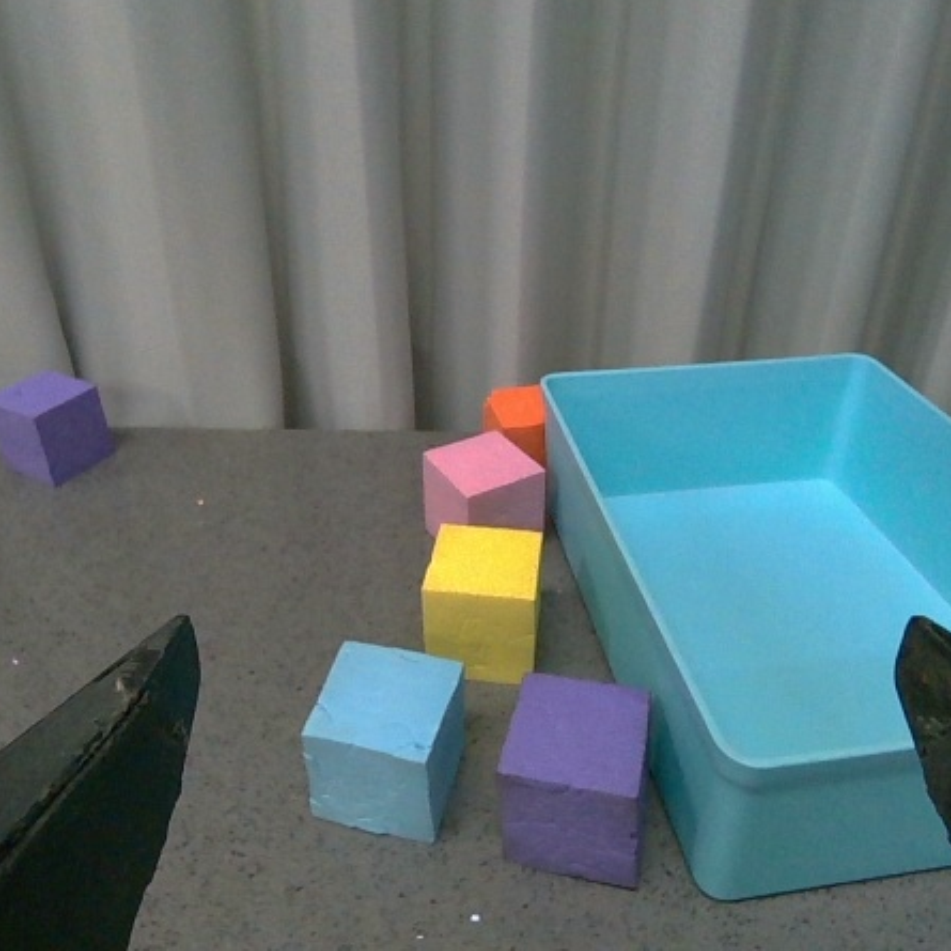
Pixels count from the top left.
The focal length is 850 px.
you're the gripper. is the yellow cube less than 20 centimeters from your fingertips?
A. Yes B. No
B
